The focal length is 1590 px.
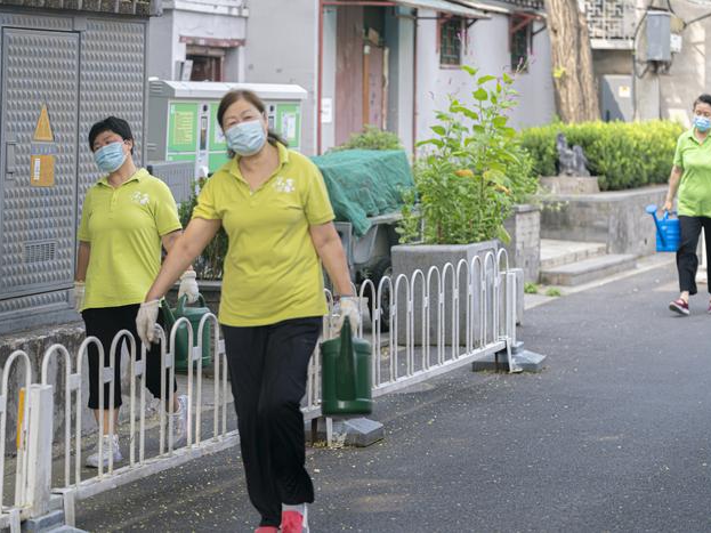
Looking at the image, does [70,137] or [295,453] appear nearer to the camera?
[295,453]

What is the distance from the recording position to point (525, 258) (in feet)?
52.7

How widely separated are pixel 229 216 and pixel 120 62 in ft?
10.8

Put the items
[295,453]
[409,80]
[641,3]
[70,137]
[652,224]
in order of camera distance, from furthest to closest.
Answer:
[641,3]
[409,80]
[652,224]
[70,137]
[295,453]

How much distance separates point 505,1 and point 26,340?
2023cm

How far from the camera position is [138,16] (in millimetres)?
9643

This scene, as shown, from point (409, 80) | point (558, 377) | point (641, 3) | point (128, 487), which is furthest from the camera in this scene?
point (641, 3)

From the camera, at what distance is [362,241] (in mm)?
12486

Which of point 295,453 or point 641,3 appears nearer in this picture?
point 295,453

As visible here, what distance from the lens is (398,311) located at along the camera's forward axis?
38.5 feet

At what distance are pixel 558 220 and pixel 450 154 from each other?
709 centimetres

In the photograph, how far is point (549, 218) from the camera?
1915 centimetres

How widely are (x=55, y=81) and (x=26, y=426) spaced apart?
3096 mm

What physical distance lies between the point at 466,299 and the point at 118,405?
367 cm

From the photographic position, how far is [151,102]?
14996 mm

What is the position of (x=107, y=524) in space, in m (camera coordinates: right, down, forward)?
(-1.09, 1.13, 6.94)

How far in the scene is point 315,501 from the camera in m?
7.37

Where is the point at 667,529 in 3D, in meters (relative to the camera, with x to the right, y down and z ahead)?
(1.33, 1.12, 6.78)

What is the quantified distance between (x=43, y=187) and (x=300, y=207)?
2.89 metres

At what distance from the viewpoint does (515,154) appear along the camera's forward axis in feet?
42.5

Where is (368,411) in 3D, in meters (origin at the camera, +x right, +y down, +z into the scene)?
(0.06, 0.64, 7.01)

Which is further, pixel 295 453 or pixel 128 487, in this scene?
pixel 128 487

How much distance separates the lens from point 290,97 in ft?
55.7
